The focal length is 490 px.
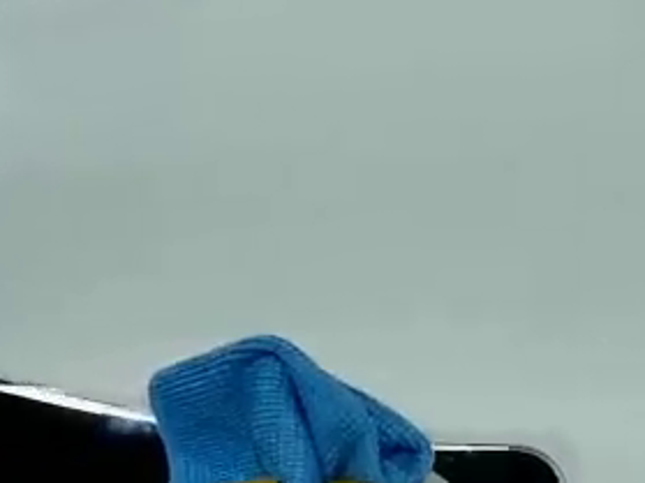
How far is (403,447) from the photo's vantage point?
0.115 m

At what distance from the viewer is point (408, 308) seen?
0.154 metres

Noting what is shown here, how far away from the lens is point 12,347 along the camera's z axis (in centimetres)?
16.6

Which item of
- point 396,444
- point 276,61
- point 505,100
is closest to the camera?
point 396,444

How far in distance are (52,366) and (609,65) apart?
0.933ft

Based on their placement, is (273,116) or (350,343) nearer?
(350,343)

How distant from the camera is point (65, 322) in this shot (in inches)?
6.64

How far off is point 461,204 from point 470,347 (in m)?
0.054

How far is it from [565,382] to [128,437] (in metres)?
0.141

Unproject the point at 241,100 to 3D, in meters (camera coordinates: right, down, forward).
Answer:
(-0.036, -0.066, 0.216)

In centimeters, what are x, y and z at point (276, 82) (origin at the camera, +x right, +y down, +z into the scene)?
(-2.1, -7.5, 21.9)

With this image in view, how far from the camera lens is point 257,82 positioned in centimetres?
22.1

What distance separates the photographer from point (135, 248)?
18.2 centimetres

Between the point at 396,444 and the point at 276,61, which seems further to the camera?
the point at 276,61

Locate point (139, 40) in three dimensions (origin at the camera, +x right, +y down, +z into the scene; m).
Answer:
(-0.107, -0.123, 0.260)

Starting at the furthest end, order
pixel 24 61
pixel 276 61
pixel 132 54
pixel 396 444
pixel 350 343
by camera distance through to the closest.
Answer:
pixel 24 61, pixel 132 54, pixel 276 61, pixel 350 343, pixel 396 444

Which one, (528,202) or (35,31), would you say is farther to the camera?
(35,31)

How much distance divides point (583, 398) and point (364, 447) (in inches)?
2.98

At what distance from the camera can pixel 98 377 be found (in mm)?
155

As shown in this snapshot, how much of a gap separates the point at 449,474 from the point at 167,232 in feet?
0.439

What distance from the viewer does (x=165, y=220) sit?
18.6 centimetres

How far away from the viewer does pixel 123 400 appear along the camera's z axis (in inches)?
5.88

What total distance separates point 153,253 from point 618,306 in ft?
0.562
